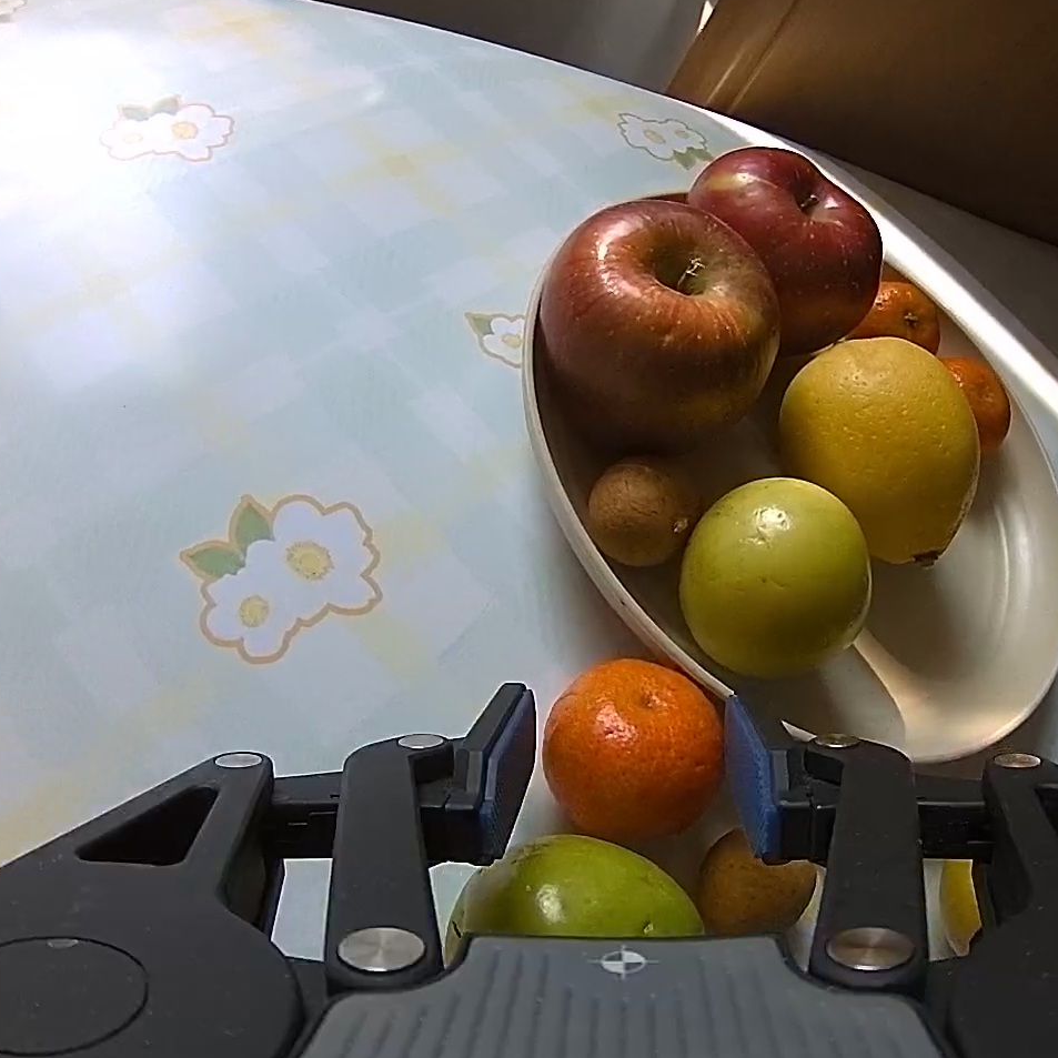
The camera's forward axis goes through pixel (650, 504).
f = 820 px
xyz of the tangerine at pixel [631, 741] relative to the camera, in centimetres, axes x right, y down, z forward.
(-0.2, 4.5, 15.6)
